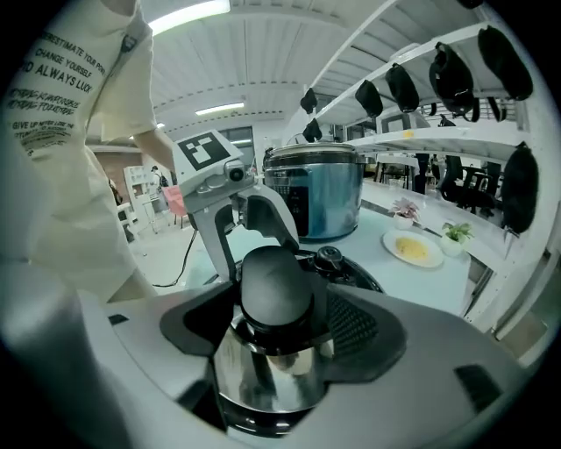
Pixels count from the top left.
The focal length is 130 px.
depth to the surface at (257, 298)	0.09 meters
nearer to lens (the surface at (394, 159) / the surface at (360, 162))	the surface at (360, 162)
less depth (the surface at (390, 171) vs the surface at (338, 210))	the surface at (338, 210)
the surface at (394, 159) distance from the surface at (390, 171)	1.06 meters
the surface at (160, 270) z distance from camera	1.24 meters
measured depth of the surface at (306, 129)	1.45 meters
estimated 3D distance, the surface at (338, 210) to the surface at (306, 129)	1.67 meters
